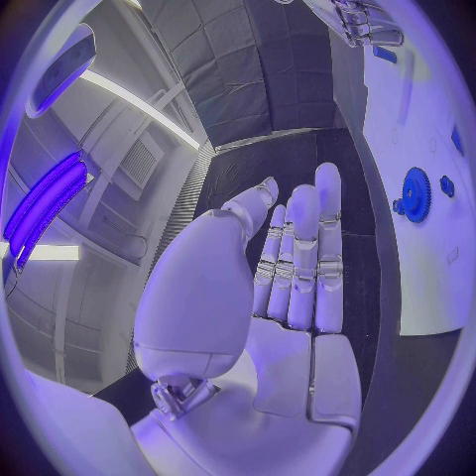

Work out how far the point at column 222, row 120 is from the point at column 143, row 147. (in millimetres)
about 1105 millimeters

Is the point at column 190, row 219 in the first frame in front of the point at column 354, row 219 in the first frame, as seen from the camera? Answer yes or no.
no

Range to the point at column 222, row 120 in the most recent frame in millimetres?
about 1185 millimeters

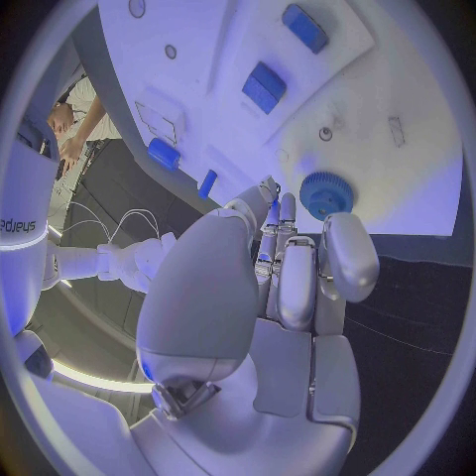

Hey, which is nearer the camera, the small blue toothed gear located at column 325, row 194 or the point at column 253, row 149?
the small blue toothed gear located at column 325, row 194

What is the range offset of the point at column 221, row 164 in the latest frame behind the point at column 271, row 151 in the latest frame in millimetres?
about 51 millimeters

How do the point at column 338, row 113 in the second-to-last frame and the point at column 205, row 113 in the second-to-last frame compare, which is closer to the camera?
the point at column 338, row 113 in the second-to-last frame

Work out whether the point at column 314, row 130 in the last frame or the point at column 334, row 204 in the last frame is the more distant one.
the point at column 334, row 204 in the last frame

